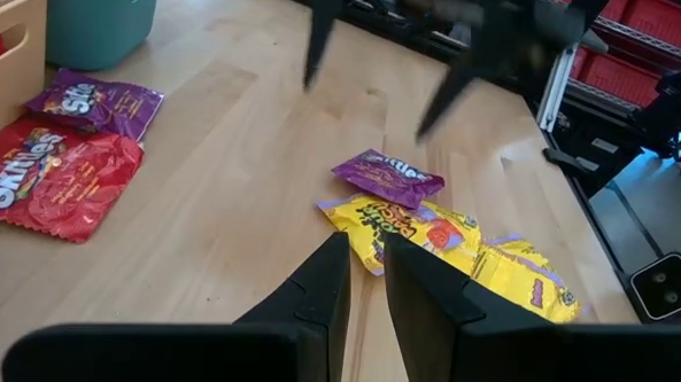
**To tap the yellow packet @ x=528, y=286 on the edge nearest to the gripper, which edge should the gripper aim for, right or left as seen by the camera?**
Left

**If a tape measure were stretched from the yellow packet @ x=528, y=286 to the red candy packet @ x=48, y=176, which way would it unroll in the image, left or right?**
Left

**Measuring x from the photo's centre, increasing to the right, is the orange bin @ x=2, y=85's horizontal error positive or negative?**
Negative

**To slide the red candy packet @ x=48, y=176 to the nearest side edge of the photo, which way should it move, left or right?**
Left

